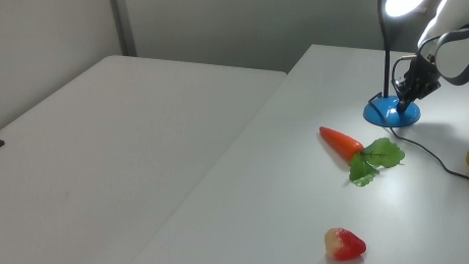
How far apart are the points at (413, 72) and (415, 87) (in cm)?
4.2
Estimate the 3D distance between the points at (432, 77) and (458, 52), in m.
0.210
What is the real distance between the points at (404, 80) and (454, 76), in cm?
22.7
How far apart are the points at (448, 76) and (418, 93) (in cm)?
24.5
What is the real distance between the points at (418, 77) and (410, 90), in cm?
5.7
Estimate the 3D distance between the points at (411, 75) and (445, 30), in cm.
14.7
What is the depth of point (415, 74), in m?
1.347
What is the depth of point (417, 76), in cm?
134.6
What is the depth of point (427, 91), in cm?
142.7
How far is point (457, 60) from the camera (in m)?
1.136
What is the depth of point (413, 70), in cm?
134.6
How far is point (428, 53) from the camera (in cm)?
128.6
